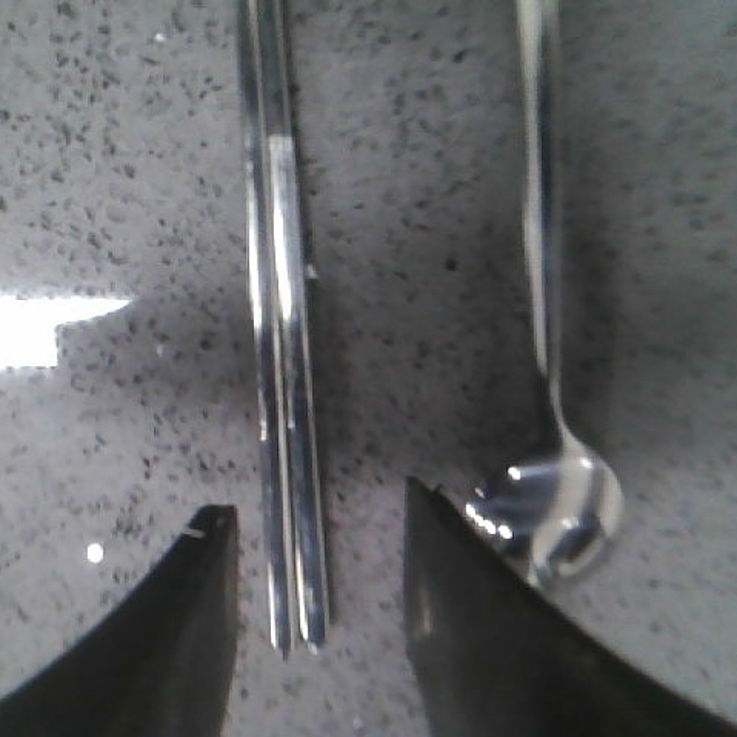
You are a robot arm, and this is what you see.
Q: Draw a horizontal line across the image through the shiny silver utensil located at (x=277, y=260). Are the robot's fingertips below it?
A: Yes.
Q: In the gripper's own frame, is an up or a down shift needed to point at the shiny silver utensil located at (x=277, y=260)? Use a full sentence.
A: To aim directly at the shiny silver utensil located at (x=277, y=260), the end effector must shift, in its own frame, up.
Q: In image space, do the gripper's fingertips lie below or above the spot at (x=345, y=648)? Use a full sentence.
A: The gripper's fingertips appear above the spot at (x=345, y=648) in the shot.
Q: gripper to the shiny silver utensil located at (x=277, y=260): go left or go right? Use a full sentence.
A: Measured against the claw, the shiny silver utensil located at (x=277, y=260) lies left.
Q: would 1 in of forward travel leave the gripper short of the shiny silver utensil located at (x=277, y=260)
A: Yes
